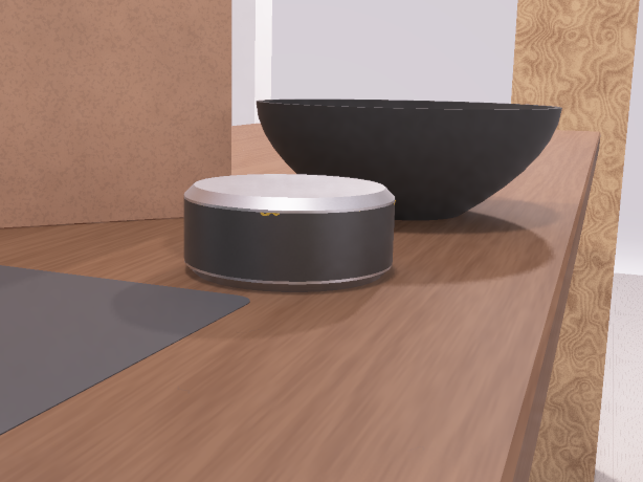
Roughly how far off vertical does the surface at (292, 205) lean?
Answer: 43°
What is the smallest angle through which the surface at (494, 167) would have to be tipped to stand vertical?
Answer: 40°
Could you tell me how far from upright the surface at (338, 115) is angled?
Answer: 9°
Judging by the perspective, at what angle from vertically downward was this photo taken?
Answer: 79°
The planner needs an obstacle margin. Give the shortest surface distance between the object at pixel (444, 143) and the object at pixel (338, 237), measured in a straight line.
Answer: 55 mm
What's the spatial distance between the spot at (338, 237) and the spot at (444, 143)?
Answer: 137 mm
